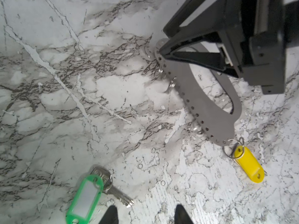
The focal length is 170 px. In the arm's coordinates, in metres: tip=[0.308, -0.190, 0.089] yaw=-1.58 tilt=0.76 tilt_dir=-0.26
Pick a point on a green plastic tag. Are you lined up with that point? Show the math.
Green plastic tag: pixel (84, 200)
Spot straight below the gripper: (124, 194)
Error right in the picture ≈ -0.040 m
Error up in the picture ≈ -0.003 m
Picture right, in the arm's axes = (cos(yaw), sin(yaw)) = (cos(-1.58), sin(-1.58)) = (-0.009, -1.000)
Picture up, in the arm's axes = (-sin(yaw), cos(yaw)) = (1.000, -0.009)
Move = error right × picture right + error up × picture up = -0.040 × (-0.009, -1.000) + (-0.003) × (1.000, -0.009) = (-0.003, 0.040) m
Goal = tip + move = (0.308, -0.190) + (-0.003, 0.040) = (0.305, -0.150) m
Length of the move = √((-0.003)² + 0.040²) = 0.040 m
Lined up (within 0.02 m)? 0.040 ≥ 0.02, so no
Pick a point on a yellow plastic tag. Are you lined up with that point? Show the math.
Yellow plastic tag: pixel (248, 164)
Spot straight below the gripper: (124, 194)
Error right in the picture ≈ 0.153 m
Error up in the picture ≈ 0.028 m
Picture right, in the arm's axes = (cos(yaw), sin(yaw)) = (cos(-1.58), sin(-1.58)) = (-0.009, -1.000)
Picture up, in the arm's axes = (-sin(yaw), cos(yaw)) = (1.000, -0.009)
Move = error right × picture right + error up × picture up = 0.153 × (-0.009, -1.000) + 0.028 × (1.000, -0.009) = (0.027, -0.153) m
Goal = tip + move = (0.308, -0.190) + (0.027, -0.153) = (0.335, -0.343) m
Length of the move = √(0.027² + (-0.153)²) = 0.155 m
Lined up (within 0.02 m)? 0.155 ≥ 0.02, so no
